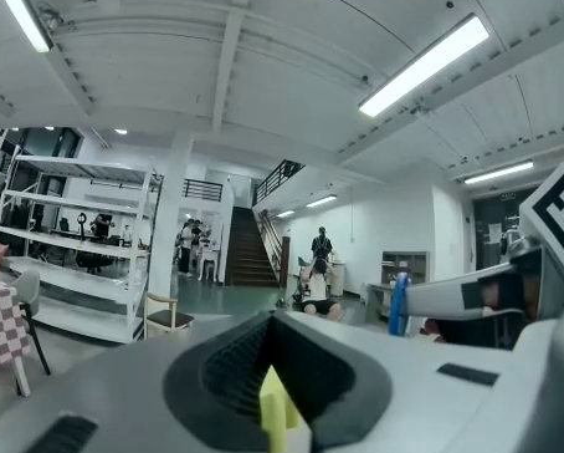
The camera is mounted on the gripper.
**How far does the camera sit from pixel [173, 168]?**
1.99 meters

**Find the distance between the staircase at [245, 256] and the camera.**
4.32 meters

**What's the range from the camera to pixel [329, 178]?**
3.66 meters

**Need the farther of pixel [290, 81] and pixel [297, 120] from the camera.**
Pixel [297, 120]

**From the camera's point of view, which is nearer: pixel [158, 233] or pixel [333, 223]?**
Pixel [158, 233]

**How far apart are pixel [377, 111] and the staircase at [245, 256] in real space, point to point?**
3.80 meters

**Please tell me the depth of pixel [377, 111] as seen from the camera.**
1.40 meters

